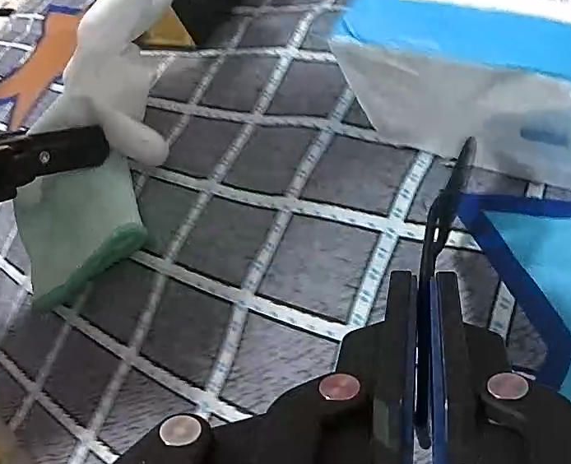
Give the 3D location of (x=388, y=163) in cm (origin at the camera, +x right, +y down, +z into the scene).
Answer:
(3.8, -2.5, 18.1)

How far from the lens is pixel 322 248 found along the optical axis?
175mm

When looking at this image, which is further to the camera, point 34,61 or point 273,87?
point 34,61

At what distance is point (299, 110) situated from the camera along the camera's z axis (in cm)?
21.5

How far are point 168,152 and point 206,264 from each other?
7.0cm

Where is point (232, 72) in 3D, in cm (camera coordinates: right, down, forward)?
(-2.9, -7.9, 24.9)

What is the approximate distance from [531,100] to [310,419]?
9.9 centimetres

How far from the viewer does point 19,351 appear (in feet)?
0.719

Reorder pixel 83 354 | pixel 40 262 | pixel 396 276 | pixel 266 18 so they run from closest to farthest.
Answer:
1. pixel 396 276
2. pixel 83 354
3. pixel 40 262
4. pixel 266 18

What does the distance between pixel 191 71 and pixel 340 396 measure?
22.4 cm

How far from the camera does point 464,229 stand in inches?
6.08

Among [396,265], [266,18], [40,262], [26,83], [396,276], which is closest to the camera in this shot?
[396,276]

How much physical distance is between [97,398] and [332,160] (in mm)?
136

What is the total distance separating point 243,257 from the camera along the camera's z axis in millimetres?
189

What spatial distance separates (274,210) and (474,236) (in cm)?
7.6

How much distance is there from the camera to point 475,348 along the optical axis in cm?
9.0

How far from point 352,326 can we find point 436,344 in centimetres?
6.7

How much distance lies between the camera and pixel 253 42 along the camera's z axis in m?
0.255

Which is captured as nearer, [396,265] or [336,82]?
[396,265]

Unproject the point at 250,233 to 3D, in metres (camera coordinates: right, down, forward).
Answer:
(-0.013, 0.001, 0.192)

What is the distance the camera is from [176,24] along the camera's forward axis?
26.2 centimetres

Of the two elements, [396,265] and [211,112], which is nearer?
[396,265]

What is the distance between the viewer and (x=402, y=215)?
0.167 m
